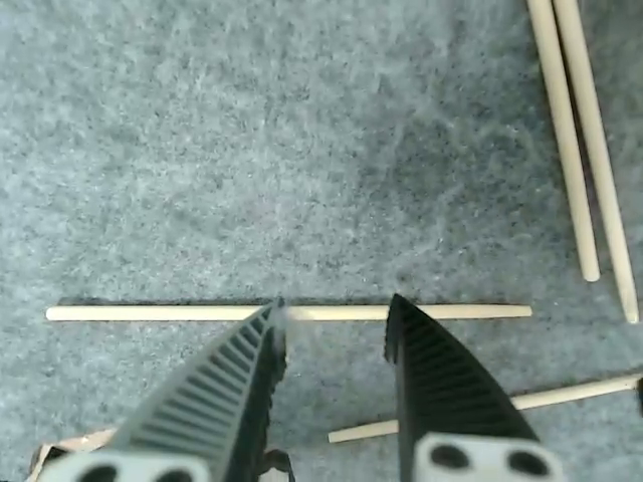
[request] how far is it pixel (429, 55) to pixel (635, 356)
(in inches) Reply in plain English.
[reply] I'd say 6.5 inches.
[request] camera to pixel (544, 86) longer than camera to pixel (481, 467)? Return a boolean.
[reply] true
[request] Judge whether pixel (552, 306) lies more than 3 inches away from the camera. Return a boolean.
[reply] true
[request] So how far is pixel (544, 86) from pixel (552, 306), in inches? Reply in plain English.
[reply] About 3.6 inches apart.
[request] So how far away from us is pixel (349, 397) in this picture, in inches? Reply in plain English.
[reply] About 8.3 inches from the camera.
